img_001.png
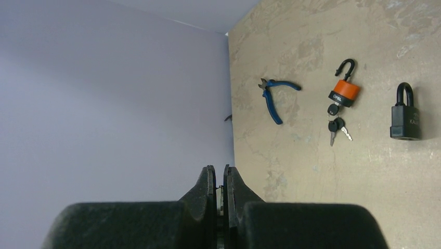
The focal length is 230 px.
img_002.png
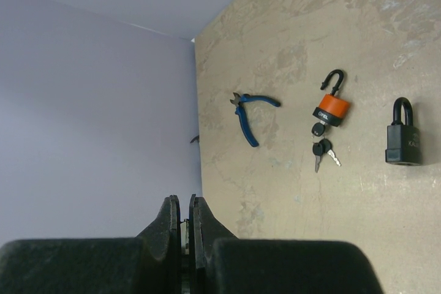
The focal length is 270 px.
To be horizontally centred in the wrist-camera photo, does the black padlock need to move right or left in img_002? Left
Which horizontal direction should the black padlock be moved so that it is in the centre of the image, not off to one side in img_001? Left
